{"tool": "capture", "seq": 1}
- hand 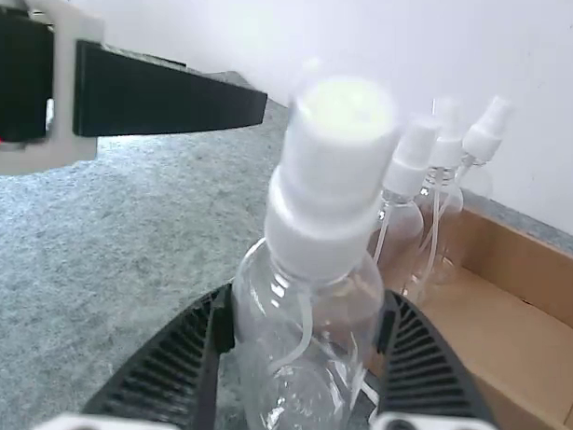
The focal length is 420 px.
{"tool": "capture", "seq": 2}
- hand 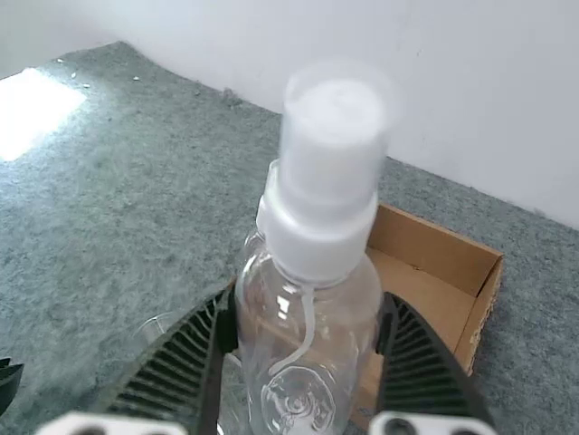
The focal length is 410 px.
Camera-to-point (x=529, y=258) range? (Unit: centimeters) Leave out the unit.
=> 36.8
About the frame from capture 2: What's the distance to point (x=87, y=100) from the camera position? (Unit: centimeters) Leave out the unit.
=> 56.2
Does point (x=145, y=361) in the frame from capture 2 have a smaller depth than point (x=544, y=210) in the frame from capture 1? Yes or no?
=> yes
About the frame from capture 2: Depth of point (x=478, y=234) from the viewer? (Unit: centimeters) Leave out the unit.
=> 40.2
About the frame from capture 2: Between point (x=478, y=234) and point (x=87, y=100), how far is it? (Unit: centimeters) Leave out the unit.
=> 52.3
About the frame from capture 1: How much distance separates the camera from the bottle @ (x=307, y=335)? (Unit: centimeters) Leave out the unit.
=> 11.7
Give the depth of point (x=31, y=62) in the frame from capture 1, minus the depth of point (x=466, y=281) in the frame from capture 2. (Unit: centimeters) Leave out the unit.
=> -24.6
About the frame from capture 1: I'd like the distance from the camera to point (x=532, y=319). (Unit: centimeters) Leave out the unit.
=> 29.8
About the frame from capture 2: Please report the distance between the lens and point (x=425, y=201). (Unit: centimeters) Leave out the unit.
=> 45.0
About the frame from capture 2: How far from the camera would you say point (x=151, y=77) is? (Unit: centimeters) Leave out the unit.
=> 61.8
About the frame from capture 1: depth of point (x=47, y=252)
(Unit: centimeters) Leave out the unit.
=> 28.9
